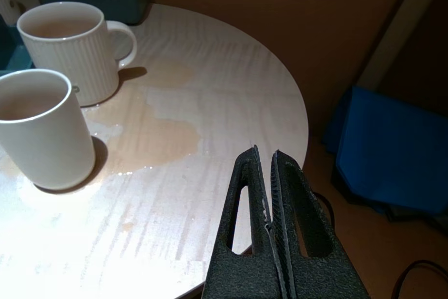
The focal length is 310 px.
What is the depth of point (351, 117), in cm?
65.0
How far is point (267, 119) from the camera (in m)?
0.411
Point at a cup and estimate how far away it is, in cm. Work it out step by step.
Pixel: (26, 106)
Edge pixels: (7, 153), (76, 100)
Size in the image = sqrt((76 - 7)^2 + (153 - 100)^2) = 87 px
Physical size: about 7.5 cm
Distance from the camera = focal length * physical size / size in the image = 310 * 7.5 / 87 = 26.7 cm
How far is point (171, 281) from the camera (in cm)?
27.0
